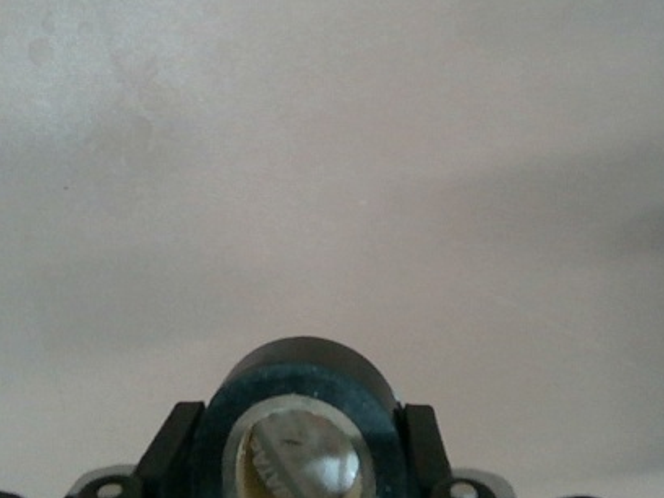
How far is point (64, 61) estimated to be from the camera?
0.321m

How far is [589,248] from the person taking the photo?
327 millimetres

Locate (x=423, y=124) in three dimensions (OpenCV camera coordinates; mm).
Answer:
(46, -63, 314)

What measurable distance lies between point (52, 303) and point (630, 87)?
1.099 feet

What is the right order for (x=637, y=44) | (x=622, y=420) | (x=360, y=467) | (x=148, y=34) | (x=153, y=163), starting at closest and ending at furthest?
(x=360, y=467) → (x=637, y=44) → (x=148, y=34) → (x=153, y=163) → (x=622, y=420)

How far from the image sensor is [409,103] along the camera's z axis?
0.311 metres

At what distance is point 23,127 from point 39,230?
5.8 cm

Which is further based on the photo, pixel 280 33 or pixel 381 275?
pixel 381 275

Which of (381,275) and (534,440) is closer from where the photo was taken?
(381,275)

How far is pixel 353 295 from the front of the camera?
35.1 cm

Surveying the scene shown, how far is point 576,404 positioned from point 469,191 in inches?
5.58

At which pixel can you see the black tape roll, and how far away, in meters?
[300, 463], 0.158 meters

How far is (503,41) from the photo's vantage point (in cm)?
29.6

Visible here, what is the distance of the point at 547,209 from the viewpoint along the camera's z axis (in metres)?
0.322

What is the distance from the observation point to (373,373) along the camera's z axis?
15.5 centimetres

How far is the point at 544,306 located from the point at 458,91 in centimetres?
12.6

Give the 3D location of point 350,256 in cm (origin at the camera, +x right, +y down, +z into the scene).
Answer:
(1.0, 0.4, 34.3)

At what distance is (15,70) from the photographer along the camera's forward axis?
326 millimetres
